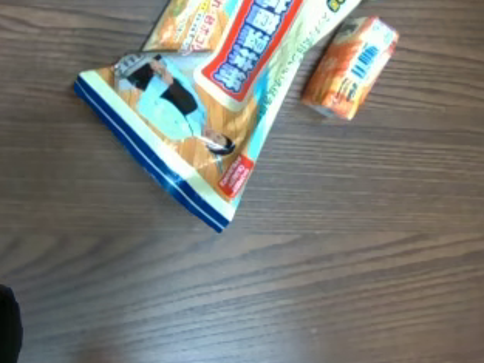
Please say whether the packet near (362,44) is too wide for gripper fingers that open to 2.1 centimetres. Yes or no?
Yes.

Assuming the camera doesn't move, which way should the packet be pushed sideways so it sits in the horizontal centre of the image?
left

